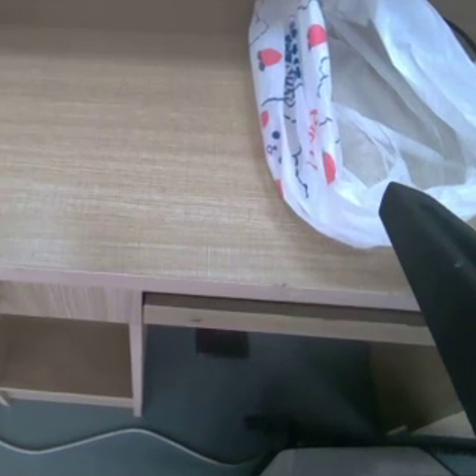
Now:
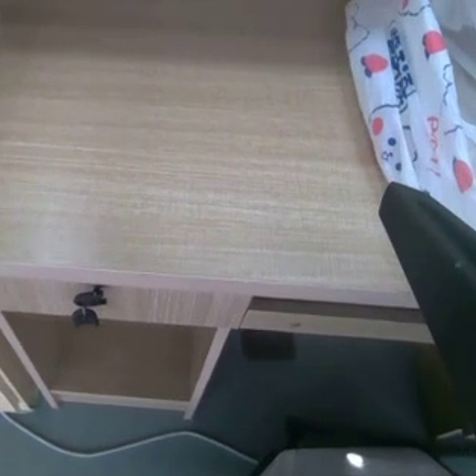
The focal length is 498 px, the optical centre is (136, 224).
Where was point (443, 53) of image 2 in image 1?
[322, 46]
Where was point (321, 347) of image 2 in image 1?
[275, 344]
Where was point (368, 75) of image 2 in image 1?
[262, 68]
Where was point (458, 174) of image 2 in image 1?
[326, 166]
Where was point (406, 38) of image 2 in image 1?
[299, 32]
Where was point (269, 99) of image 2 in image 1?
[171, 94]
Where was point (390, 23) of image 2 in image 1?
[288, 17]
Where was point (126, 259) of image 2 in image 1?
[3, 253]
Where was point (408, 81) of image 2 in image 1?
[296, 74]
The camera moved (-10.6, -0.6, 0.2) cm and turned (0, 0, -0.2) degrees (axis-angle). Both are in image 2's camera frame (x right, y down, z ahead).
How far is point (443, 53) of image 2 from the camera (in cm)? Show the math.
Same point in image 1: (322, 46)
Lens distortion: small
Corrected for the turn = (322, 46) rotated by (0, 0, 0.2) degrees = (323, 47)
Shift in x = 323 - 443 = -120 px
Pixels from centre = 323 - 136 = 187 px
Depth = (focal length * move right - pixels from centre * move ahead) / shift = (498 * (-10.6) - 187 * 0.2) / (-120) = (-5278.8 - 37.4) / (-120) = -5316.2 / (-120) = 44.3 cm
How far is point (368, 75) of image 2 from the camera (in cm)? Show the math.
Same point in image 1: (262, 68)
Lens distortion: small
Corrected for the turn = (262, 68) rotated by (0, 0, 0.2) degrees = (263, 68)
Shift in x = 263 - 368 = -105 px
Pixels from centre = 263 - 136 = 127 px
Depth = (focal length * move right - pixels from centre * move ahead) / shift = (498 * (-10.6) - 127 * 0.2) / (-105) = (-5278.8 - 25.4) / (-105) = -5304.2 / (-105) = 50.5 cm
